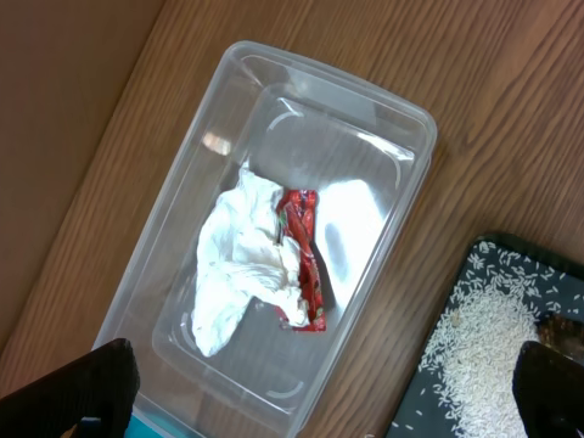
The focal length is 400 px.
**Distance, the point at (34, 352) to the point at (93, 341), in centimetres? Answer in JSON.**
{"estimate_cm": 8.4}

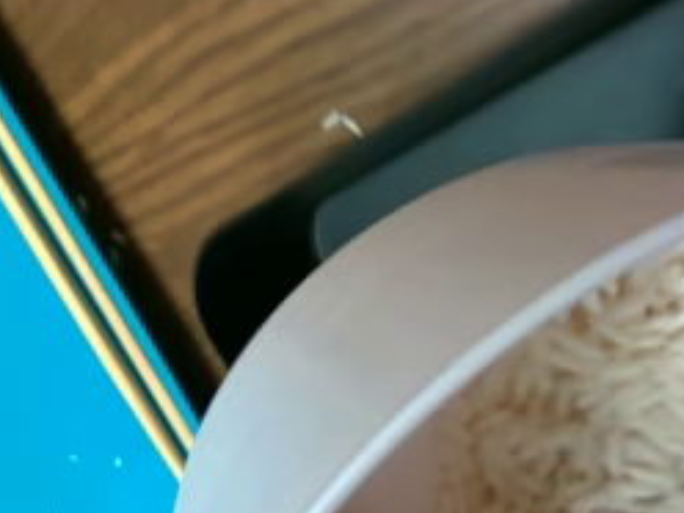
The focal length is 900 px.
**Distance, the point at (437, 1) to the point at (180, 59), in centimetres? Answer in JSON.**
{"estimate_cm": 7.7}

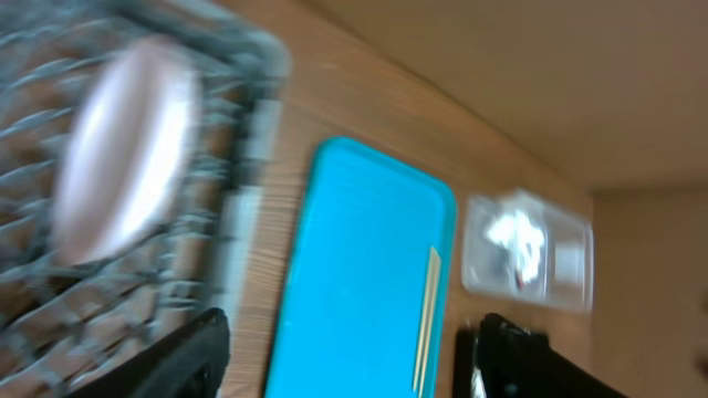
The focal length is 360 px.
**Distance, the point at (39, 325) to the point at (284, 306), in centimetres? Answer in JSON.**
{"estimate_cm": 24.7}

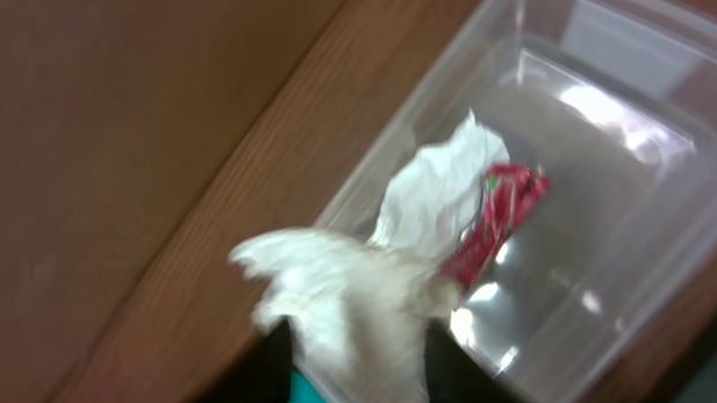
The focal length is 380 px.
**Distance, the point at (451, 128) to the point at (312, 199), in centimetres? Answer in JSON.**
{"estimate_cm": 15.6}

